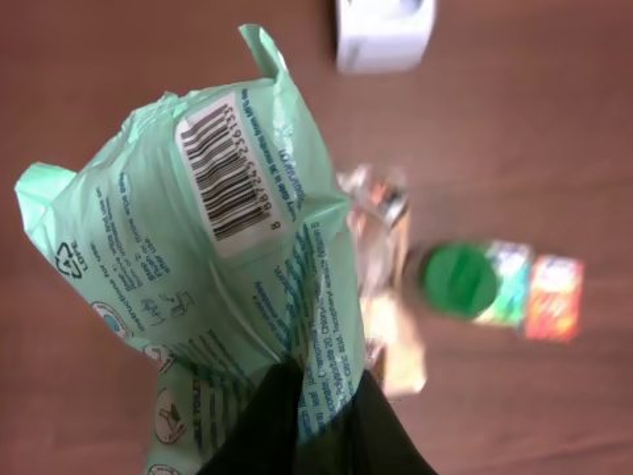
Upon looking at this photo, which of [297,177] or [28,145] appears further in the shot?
[28,145]

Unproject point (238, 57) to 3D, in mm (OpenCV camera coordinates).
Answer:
(-83, -190, 452)

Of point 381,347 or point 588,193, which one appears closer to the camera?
point 381,347

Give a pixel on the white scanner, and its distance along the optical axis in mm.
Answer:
(384, 32), 398 mm

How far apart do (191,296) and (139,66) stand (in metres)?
0.427

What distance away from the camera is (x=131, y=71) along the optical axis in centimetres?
44.6

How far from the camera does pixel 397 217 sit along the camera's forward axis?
0.445m

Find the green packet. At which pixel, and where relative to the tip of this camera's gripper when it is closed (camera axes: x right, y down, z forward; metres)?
(197, 276), offset (-0.026, -0.025, 0.001)

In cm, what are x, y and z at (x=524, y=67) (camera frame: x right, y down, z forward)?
(22.7, -18.5, 46.5)

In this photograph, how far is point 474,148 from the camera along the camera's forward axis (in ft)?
1.501

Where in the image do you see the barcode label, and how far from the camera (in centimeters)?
[227, 172], 8.9 centimeters

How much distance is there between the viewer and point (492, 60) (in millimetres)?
464

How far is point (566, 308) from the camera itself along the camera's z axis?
0.427m

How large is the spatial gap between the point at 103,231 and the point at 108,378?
394 mm

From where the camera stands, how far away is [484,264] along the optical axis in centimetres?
36.4

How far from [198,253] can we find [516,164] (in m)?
0.444

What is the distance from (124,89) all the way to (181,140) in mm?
415

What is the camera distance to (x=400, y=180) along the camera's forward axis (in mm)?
452

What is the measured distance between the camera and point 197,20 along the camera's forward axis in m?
0.452

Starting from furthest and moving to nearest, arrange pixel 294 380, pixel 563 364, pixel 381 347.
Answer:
pixel 563 364 → pixel 381 347 → pixel 294 380
